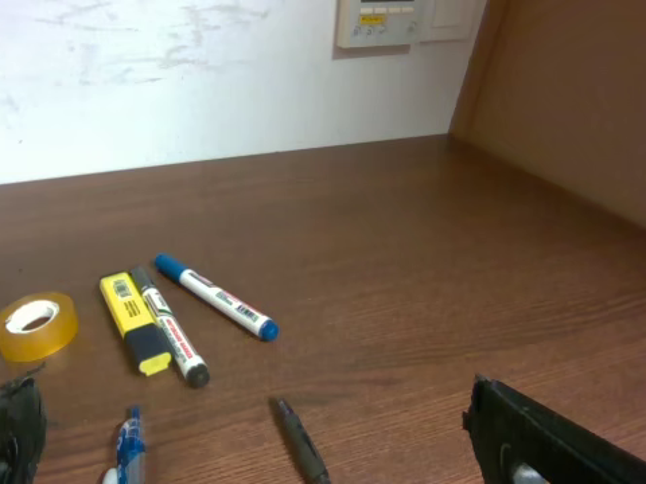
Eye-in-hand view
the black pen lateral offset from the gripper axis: 1 in right
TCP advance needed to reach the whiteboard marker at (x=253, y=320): 8 in
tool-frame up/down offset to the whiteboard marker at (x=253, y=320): 5 in down
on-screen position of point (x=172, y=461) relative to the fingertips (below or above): below
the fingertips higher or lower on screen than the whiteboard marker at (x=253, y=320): lower
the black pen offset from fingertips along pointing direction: 4 in
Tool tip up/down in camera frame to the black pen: down
